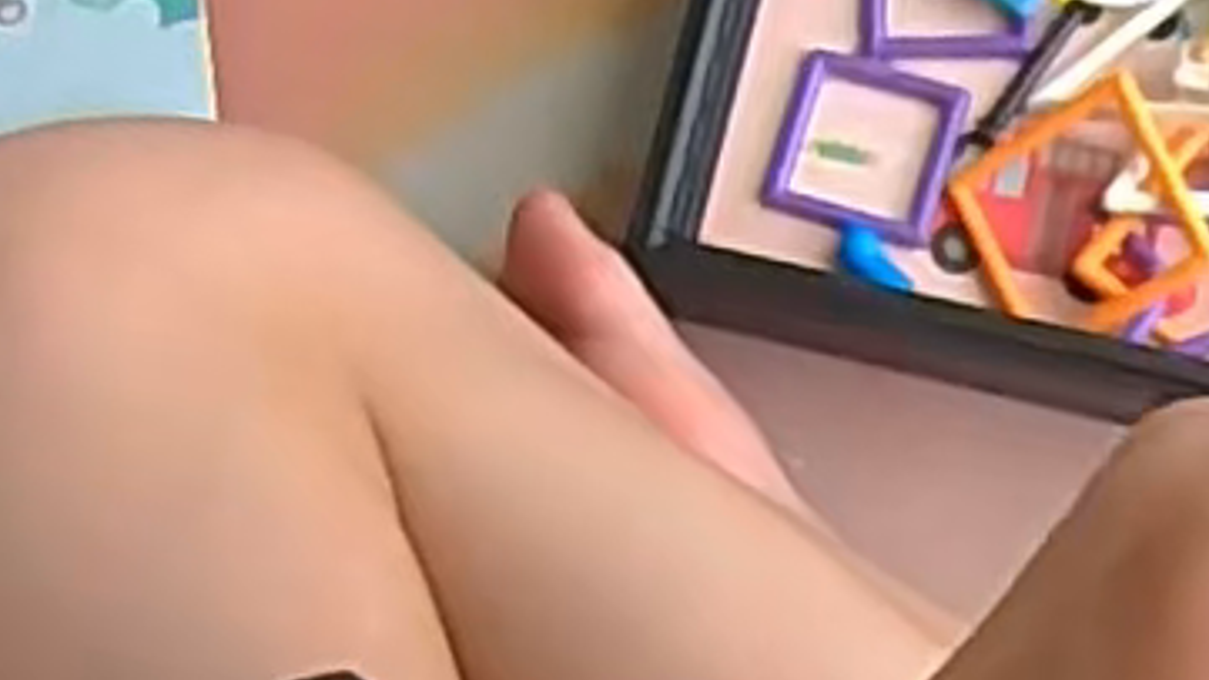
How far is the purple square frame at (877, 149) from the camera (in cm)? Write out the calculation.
Endpoints: (781, 121), (947, 177)
Physical span ~ 4.0 cm
Apparent span = sqrt((947 - 781)**2 + (177 - 121)**2) = 175 px
Focal length ~ 2120 px
Depth = focal length * physical span / apparent span = 2120 * 4.0 / 175 = 48.5 cm
